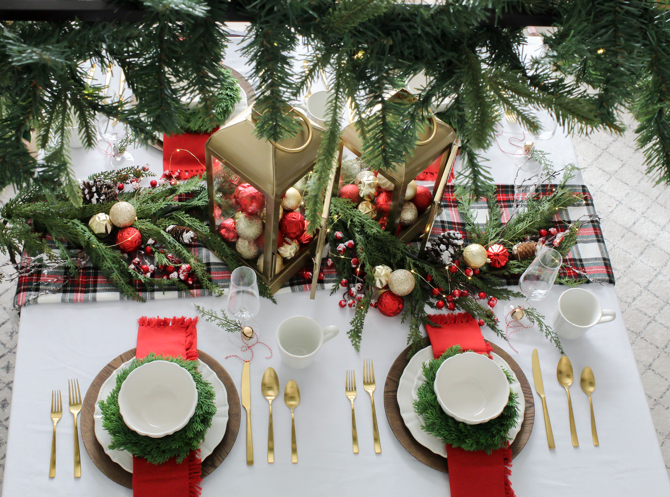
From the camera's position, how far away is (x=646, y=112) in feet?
1.77

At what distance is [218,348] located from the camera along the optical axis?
0.99 m

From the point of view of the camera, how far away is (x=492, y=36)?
548 millimetres

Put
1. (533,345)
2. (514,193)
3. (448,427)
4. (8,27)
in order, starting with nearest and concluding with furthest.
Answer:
(8,27) → (448,427) → (533,345) → (514,193)

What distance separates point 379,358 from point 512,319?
32 centimetres

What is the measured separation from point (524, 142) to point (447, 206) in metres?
0.33

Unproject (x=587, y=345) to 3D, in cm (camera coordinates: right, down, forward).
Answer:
(55, 21, 104)

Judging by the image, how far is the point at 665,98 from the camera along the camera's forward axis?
20.6 inches

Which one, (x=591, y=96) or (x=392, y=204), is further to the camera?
(x=392, y=204)

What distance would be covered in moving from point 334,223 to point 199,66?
2.12ft

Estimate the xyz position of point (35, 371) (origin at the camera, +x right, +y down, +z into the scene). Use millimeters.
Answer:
(-585, 241, 929)

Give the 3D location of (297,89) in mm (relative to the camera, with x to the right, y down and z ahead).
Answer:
(-42, -178, 531)

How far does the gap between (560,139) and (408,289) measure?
0.69 meters

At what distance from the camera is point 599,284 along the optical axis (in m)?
1.12

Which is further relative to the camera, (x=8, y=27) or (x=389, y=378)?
(x=389, y=378)

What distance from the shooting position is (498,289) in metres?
1.09

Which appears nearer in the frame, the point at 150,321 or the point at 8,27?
the point at 8,27

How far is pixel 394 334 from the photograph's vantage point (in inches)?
40.8

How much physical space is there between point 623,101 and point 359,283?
0.66 m

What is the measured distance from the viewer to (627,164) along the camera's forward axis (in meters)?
2.25

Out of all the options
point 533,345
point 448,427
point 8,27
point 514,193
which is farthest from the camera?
point 514,193

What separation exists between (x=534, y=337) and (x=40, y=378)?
40.2 inches

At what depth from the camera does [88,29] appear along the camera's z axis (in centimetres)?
49
